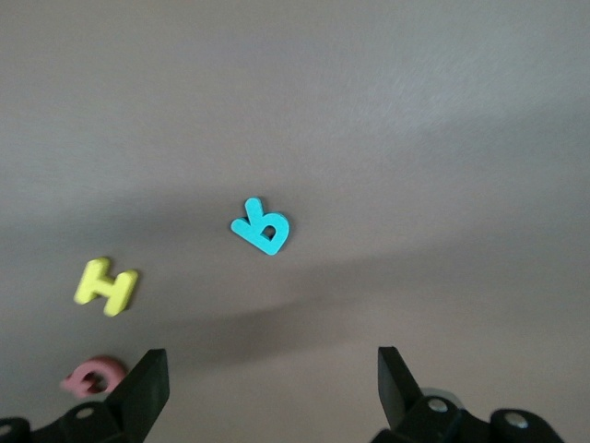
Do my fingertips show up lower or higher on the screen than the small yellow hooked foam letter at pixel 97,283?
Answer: Lower
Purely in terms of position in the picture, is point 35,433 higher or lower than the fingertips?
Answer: Lower
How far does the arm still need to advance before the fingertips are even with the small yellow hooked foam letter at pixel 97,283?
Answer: Approximately 7.0 centimetres
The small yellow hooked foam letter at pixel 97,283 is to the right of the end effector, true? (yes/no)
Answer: No
